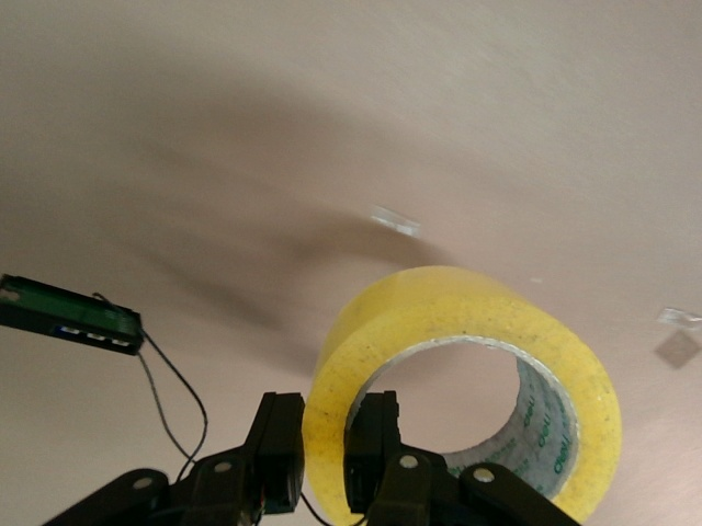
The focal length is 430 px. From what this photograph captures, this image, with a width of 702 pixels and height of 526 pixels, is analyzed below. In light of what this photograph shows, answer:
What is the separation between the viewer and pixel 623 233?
262 mm

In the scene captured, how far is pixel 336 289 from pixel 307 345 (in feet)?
0.148

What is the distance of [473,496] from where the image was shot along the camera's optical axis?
94 millimetres

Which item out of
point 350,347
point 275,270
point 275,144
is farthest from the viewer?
point 275,270

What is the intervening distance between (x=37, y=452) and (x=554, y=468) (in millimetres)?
342

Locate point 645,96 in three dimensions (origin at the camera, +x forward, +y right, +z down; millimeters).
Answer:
(230, 159, -93)

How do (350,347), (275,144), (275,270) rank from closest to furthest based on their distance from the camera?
(350,347) → (275,144) → (275,270)

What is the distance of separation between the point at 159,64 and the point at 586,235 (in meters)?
0.258

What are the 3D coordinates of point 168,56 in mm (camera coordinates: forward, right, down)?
(209, -92, -105)

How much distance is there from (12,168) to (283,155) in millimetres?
144

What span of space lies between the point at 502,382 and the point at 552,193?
136mm

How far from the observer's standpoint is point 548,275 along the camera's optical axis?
27.0 centimetres

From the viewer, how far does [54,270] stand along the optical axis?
249 millimetres

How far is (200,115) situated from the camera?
220 mm

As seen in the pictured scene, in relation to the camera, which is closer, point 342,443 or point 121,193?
point 342,443

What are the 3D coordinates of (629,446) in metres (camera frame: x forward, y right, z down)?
(0.332, 0.217, 0.141)

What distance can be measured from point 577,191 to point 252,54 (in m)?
0.196

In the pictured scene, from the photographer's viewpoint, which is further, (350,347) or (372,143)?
(372,143)

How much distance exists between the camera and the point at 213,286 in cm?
25.9

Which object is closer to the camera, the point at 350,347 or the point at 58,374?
the point at 350,347

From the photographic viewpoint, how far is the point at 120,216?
9.40 inches

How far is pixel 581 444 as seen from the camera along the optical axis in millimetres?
128

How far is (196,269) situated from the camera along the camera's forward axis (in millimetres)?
254
